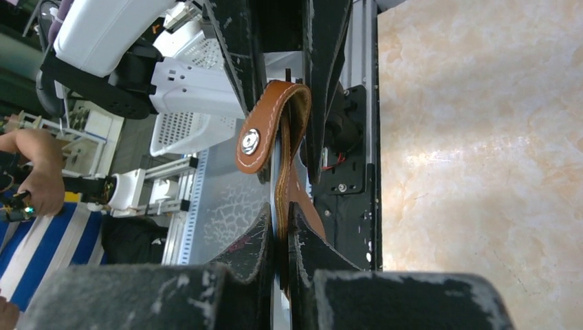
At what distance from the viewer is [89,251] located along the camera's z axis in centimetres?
90.3

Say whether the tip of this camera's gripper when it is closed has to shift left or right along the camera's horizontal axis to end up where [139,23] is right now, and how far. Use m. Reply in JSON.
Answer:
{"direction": "left", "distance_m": 0.143}

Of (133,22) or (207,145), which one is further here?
(207,145)

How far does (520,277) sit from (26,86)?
223.26 inches

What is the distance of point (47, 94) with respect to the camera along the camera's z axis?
0.466 metres

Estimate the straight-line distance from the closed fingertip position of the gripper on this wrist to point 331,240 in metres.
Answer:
0.355

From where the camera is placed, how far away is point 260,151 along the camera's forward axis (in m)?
0.109

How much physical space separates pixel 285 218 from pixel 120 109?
1.197 ft

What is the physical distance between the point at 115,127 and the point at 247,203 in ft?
13.575

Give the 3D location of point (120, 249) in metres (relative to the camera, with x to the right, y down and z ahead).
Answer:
(-0.529, 0.254, 0.911)

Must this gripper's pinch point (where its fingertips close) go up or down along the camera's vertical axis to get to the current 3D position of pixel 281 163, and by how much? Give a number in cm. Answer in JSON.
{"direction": "up", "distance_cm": 2.2}

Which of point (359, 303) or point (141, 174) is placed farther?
point (141, 174)

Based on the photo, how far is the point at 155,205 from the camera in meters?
0.860

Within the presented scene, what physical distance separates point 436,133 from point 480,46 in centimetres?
14.0

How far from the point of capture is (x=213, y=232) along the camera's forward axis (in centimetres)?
68.5

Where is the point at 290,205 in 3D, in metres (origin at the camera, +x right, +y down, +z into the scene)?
(-0.001, 0.017, 0.133)

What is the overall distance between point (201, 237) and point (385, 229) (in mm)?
455

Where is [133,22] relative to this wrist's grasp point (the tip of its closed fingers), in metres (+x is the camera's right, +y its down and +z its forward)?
(-0.148, -0.160, 0.134)

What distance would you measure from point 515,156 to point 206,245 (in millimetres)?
606

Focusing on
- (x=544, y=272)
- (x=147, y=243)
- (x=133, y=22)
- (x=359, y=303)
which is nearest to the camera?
(x=359, y=303)

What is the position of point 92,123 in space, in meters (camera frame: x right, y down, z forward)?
(-2.629, -0.577, 3.885)

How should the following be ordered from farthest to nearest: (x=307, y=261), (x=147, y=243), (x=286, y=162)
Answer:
(x=147, y=243) > (x=286, y=162) > (x=307, y=261)

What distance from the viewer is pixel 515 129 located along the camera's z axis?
0.367 m

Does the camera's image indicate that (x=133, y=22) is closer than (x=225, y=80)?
Yes

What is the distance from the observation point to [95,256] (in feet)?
2.988

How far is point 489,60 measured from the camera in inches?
16.21

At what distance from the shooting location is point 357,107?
0.526 meters
